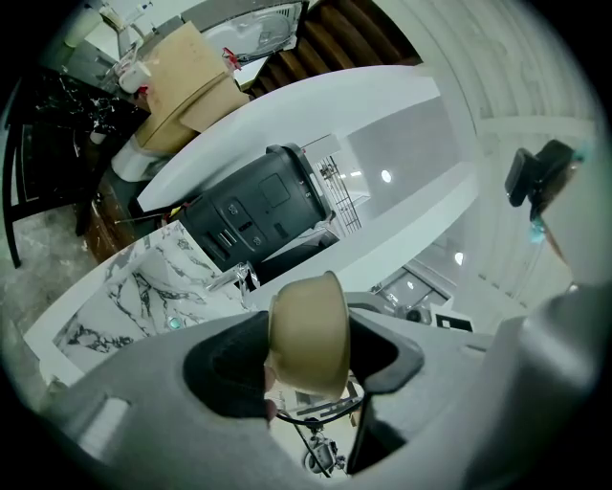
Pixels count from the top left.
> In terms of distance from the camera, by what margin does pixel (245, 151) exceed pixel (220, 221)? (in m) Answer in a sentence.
It's 0.11 meters deeper.
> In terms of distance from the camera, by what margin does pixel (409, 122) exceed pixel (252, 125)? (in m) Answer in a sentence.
It's 2.05 meters deeper.
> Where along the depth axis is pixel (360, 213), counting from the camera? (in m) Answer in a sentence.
That's 5.08 meters.
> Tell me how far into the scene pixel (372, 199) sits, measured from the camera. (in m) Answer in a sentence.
The camera is 4.94 meters from pixel (372, 199).
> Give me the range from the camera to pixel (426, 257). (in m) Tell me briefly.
Estimated at 4.43 meters.
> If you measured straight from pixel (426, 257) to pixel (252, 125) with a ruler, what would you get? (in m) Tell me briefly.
Straight line: 6.26 meters.
